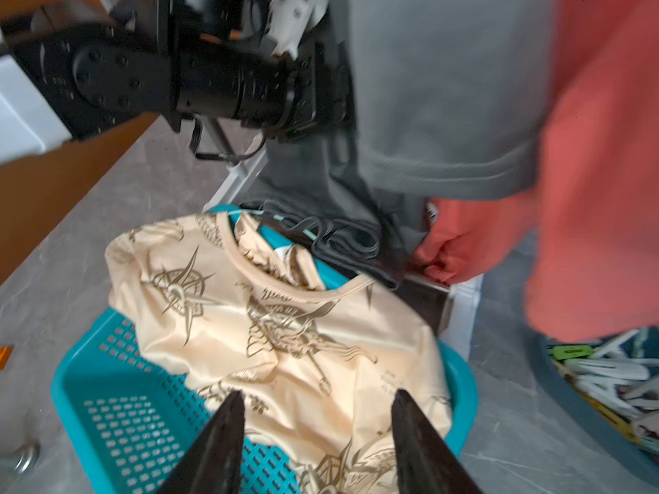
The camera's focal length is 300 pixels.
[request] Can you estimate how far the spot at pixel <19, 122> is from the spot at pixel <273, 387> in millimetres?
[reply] 271
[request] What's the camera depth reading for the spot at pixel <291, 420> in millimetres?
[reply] 291
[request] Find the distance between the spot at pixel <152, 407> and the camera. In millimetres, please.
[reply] 359
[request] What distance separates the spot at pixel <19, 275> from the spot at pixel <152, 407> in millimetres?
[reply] 429
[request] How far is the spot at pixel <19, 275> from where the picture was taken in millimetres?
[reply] 540
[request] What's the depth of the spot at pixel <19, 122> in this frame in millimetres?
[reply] 166
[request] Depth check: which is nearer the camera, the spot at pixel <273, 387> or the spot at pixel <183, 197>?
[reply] spot at pixel <273, 387>
